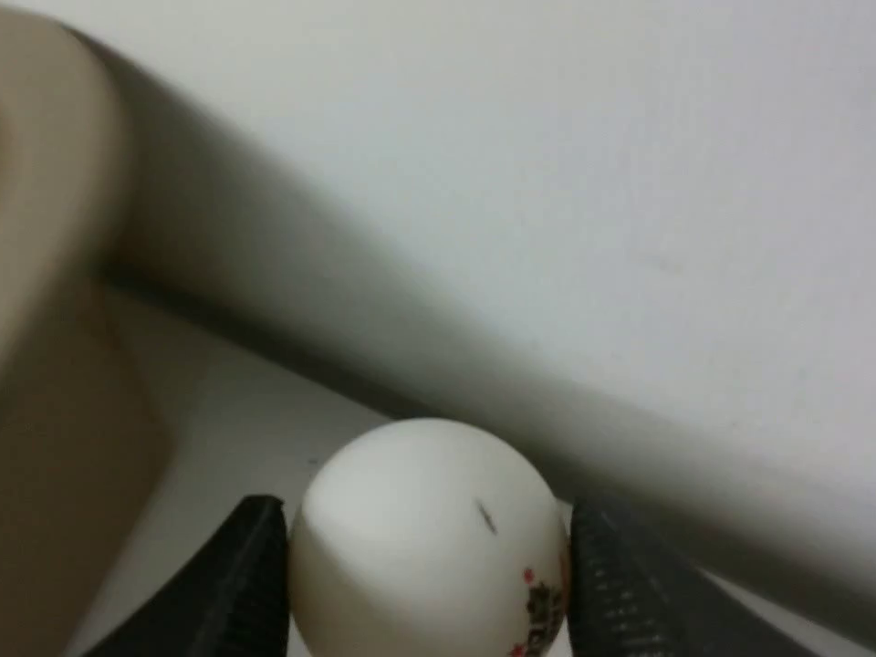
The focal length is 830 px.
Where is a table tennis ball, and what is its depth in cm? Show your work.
Pixel: (429, 555)
Opposite edges: (290, 538), (566, 538)
Span in pixels = 566 - 290 = 276 px
Actual span: about 3.6 cm
Distance from the camera = focal length * actual span / span in pixels = 830 * 3.6 / 276 = 10.8 cm
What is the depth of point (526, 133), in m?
0.11
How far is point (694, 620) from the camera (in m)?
0.08
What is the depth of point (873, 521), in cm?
14.8
